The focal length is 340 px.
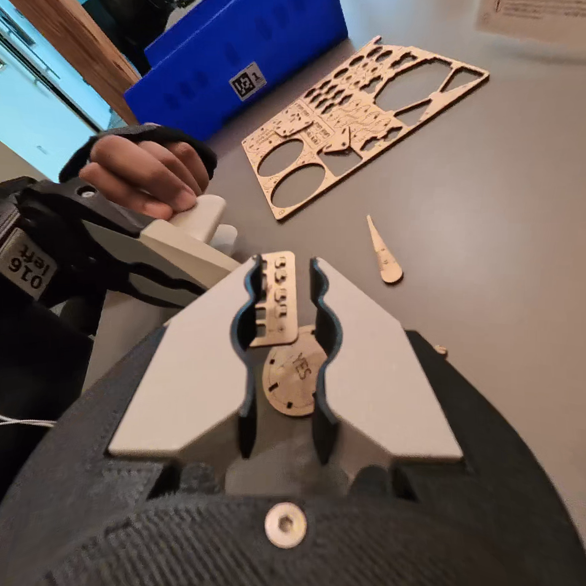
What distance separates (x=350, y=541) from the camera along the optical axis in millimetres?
49

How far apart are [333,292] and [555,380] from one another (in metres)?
0.098

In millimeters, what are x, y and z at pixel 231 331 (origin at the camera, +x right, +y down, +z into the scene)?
(-17, 10, 92)

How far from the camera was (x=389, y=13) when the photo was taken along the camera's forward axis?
1.279 ft

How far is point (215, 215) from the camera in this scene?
0.186m

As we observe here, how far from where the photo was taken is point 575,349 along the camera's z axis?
13.5 cm

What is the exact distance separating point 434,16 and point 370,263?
29.7cm

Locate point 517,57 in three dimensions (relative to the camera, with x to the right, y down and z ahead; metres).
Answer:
(0.159, -0.168, 0.243)

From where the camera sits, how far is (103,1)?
1824 mm

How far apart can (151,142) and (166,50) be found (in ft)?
1.524

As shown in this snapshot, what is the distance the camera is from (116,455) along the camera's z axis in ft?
0.206

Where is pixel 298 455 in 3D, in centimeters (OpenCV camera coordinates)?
(0.2, 7.9, 16.8)

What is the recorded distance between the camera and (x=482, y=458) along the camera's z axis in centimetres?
6.4

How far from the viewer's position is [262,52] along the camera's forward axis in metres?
0.404

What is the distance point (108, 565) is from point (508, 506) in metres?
0.061

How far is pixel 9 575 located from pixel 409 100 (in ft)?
1.096

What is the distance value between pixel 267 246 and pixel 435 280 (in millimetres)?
136

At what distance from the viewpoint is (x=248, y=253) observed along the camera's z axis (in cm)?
27.9
